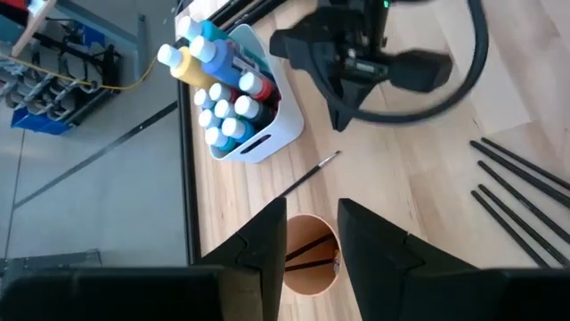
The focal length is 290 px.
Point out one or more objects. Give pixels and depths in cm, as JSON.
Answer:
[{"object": "white tub", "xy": [272, 134], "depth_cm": 41.2}, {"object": "orange cup", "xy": [308, 266], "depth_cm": 30.2}]

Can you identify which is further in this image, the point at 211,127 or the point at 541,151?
the point at 211,127

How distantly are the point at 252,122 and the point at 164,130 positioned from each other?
77.57 inches

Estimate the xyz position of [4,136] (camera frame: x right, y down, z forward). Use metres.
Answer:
(-4.061, -0.376, 4.107)

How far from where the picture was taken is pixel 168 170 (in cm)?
204.6

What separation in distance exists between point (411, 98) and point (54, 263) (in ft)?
9.15

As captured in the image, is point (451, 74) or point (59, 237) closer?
point (451, 74)

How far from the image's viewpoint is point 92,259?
2.35 meters

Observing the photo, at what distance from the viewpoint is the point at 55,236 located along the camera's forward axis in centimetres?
286.9

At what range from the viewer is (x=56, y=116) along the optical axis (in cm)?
285.4

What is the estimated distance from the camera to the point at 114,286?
1.37 inches

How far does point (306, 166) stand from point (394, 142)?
0.13 m

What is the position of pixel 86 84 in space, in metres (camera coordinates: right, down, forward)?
(-1.729, -0.679, 2.461)

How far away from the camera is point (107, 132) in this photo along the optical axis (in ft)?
8.74

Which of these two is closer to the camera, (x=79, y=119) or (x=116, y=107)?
(x=116, y=107)

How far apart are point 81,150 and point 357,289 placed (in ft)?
11.55

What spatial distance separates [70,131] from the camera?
10.272 ft

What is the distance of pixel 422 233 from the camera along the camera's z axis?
13.21 inches
